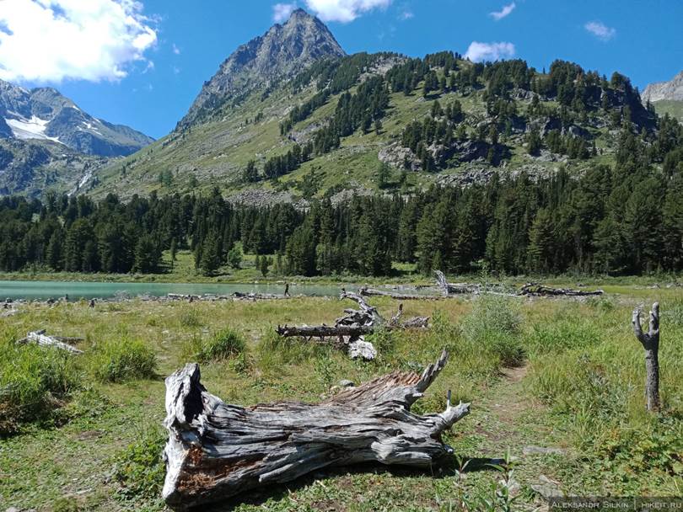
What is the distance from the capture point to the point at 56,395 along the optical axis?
27.7 feet

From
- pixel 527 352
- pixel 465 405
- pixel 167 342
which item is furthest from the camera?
pixel 167 342

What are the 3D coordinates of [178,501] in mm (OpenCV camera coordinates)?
(-1983, 2987, 4676)

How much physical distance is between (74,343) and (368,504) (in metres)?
14.0

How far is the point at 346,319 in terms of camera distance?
15953 millimetres

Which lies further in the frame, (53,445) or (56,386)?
(56,386)

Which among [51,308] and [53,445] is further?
[51,308]

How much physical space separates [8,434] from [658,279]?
79.4m

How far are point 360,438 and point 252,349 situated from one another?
895 cm

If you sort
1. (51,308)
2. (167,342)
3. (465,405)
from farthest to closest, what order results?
(51,308), (167,342), (465,405)

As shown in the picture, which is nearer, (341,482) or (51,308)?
(341,482)

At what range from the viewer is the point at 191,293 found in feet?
184

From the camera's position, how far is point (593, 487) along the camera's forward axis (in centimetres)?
521

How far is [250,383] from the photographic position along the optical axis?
10227 mm

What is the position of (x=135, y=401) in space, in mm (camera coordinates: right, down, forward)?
(-4734, 3340, 8836)

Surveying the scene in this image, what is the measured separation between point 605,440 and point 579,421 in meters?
0.77

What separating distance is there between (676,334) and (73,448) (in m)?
17.6

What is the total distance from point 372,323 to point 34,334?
12253 millimetres

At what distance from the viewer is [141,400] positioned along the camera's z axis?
29.2 feet

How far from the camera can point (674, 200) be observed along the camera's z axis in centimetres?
7700

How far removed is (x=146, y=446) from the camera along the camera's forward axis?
18.7ft

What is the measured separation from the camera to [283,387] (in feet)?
32.5

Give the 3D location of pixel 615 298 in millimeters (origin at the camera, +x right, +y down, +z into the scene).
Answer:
(23850, 3700, 33438)
